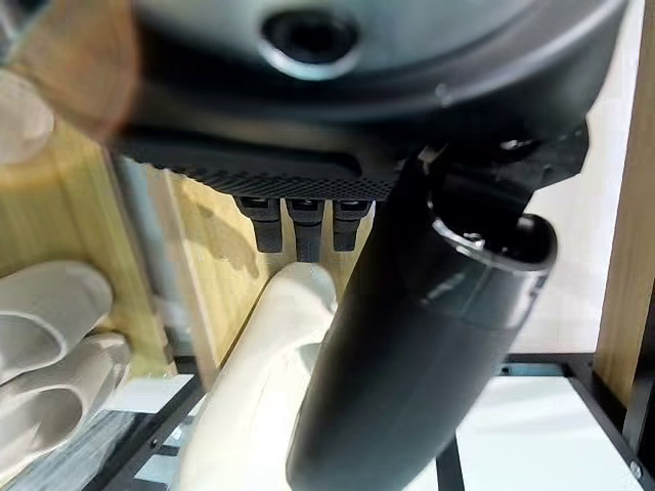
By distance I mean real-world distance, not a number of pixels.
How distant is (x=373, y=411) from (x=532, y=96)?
0.058 m

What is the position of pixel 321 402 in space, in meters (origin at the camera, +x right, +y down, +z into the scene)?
(-0.004, 0.030, 0.065)

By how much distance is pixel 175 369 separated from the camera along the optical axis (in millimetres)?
533

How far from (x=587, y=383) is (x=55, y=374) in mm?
658

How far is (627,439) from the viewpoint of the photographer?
0.966 ft

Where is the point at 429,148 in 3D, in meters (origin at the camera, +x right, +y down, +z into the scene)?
(0.016, -0.020, 0.056)

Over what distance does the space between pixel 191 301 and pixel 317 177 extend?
149 millimetres

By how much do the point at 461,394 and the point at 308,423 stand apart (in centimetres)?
3.6

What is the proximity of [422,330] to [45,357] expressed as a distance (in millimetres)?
492

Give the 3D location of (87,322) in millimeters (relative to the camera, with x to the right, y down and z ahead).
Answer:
(-333, 84, 404)

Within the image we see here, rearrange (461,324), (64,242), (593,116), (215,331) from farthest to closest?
1. (64,242)
2. (593,116)
3. (215,331)
4. (461,324)

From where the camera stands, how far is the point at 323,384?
0.064 m

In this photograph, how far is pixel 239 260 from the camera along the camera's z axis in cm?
21.5

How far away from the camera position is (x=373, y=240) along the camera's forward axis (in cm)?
5.5

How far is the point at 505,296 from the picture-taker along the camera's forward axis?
1.77 inches

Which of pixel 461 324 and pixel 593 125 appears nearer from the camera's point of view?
pixel 461 324

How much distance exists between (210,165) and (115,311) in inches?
20.84

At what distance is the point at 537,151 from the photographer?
0.054 metres

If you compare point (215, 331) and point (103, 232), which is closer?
point (215, 331)

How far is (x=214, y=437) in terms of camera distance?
0.157m

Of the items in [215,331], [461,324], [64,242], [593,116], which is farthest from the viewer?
[64,242]

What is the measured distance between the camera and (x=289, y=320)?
0.665 ft

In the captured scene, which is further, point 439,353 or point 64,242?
point 64,242
